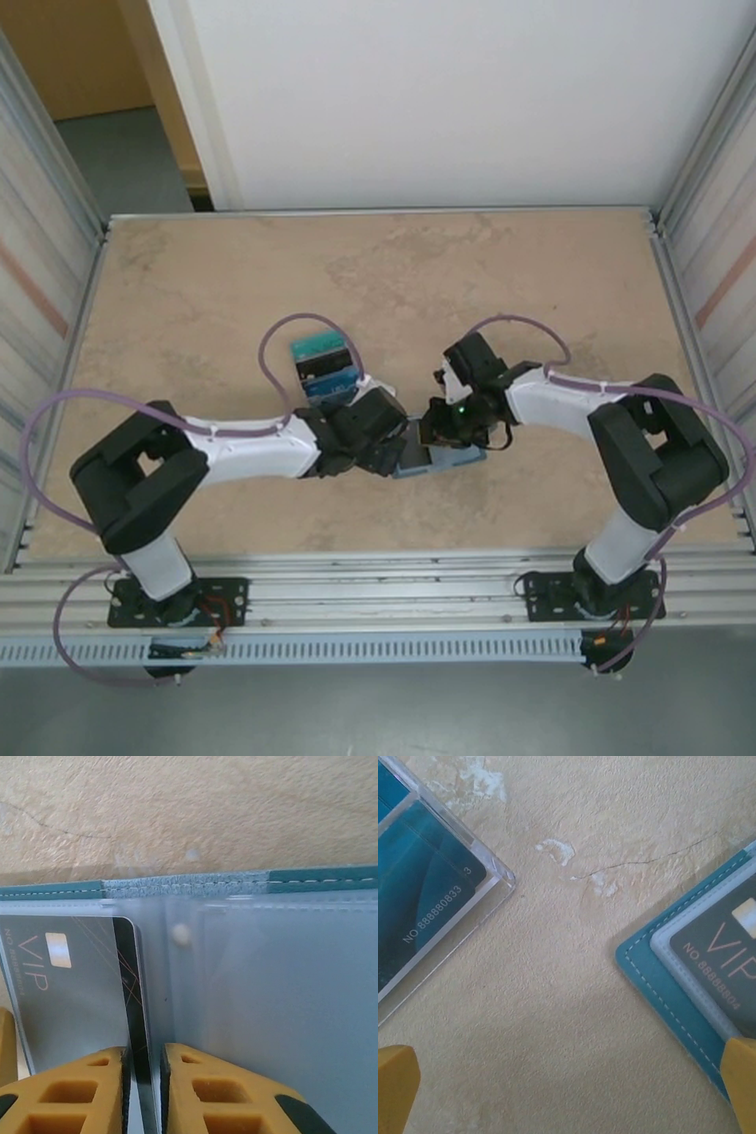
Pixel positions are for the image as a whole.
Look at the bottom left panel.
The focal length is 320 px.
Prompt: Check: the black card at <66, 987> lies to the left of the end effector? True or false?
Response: true

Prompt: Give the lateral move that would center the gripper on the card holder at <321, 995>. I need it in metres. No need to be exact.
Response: right: 0.04 metres

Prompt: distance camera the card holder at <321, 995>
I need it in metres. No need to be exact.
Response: 0.07 metres

